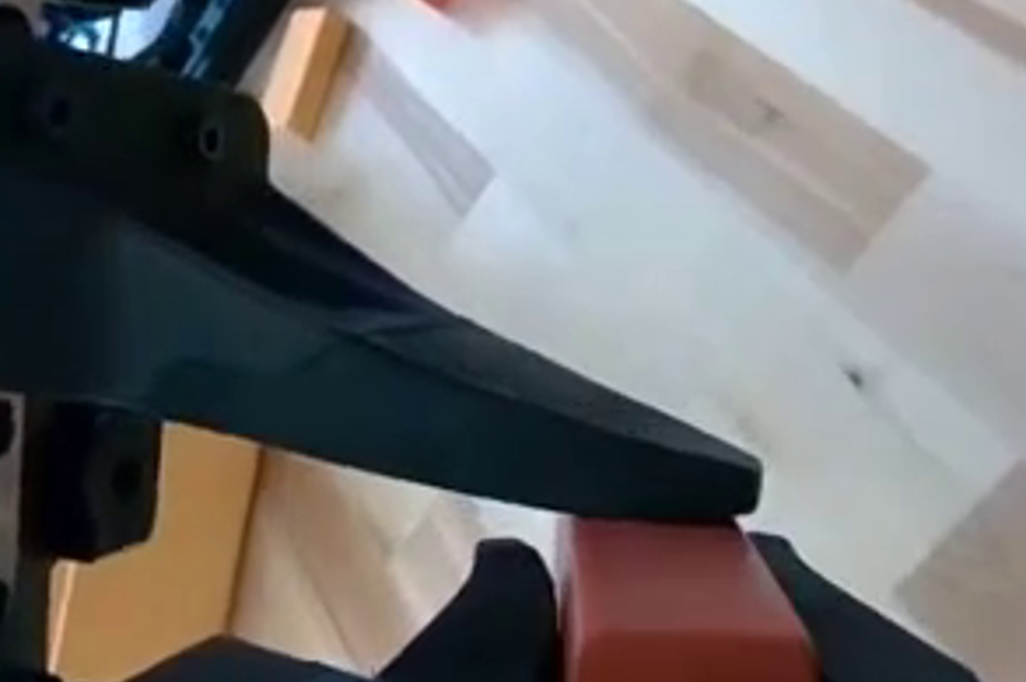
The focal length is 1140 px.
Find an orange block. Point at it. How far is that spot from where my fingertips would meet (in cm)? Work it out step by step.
Where the fingertips would meet: at (630, 601), depth ~ 11.0 cm
Orange block: at (309, 57), depth ~ 52.5 cm
Ahead = object depth - fingertip depth = 52.5 - 11.0 = 41.5 cm
Right of the fingertips ~ -11.0 cm
Down from the fingertips ~ -18.0 cm
Distance = sqrt(ahead**2 + right**2 + down**2) = sqrt(41.5**2 + (-11.0)**2 + (-18.0)**2) = 46.6 cm
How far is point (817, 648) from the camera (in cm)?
7.7
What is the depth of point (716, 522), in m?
0.11
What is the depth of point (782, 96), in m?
0.35
